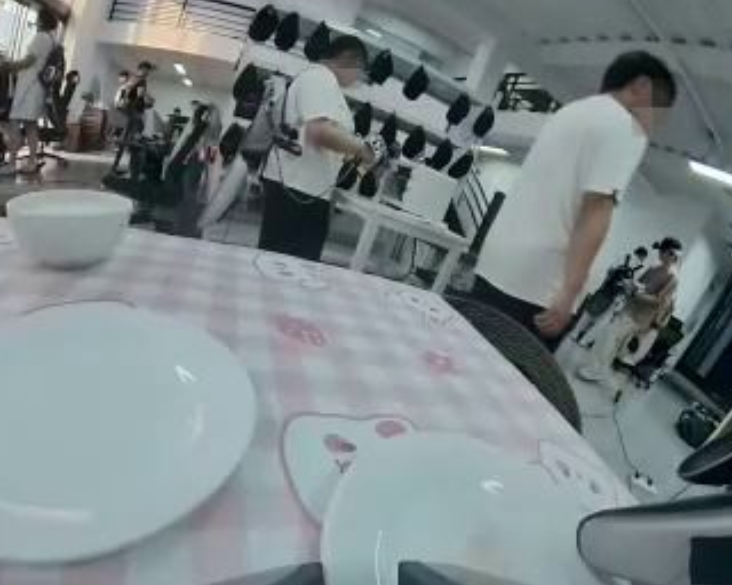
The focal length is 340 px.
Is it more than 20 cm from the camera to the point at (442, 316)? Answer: Yep
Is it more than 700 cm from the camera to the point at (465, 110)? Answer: Nope
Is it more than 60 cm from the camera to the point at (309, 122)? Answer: Yep
